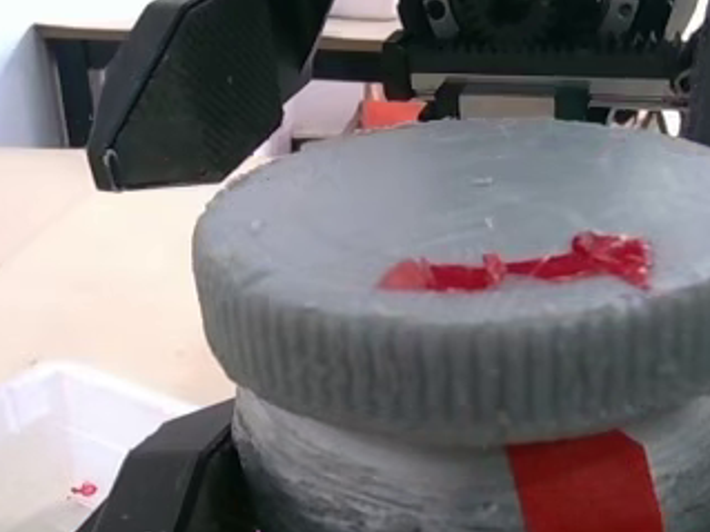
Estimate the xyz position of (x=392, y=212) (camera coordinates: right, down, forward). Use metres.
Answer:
(0.003, -0.005, 0.077)

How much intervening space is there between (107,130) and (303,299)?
2.55 inches

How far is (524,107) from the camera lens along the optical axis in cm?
16.9

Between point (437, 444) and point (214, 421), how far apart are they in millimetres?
33

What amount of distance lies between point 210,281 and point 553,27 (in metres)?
0.114

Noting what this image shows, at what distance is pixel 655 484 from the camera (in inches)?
2.43

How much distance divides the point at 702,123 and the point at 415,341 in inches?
2.83

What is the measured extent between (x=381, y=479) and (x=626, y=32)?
0.122 metres

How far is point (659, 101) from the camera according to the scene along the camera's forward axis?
15.9cm

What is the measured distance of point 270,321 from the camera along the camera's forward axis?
0.064 metres

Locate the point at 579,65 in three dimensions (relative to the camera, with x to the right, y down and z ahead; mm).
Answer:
(41, -36, 162)

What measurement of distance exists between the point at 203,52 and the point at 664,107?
83 millimetres

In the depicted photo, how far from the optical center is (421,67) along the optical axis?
0.172m

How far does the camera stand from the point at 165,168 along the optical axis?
12.7cm

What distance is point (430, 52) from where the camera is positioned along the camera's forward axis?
6.75 inches

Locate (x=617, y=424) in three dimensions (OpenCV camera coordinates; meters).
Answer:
(0.019, 0.011, 0.060)

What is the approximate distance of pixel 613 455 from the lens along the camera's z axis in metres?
0.061

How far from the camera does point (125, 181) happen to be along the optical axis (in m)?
0.119
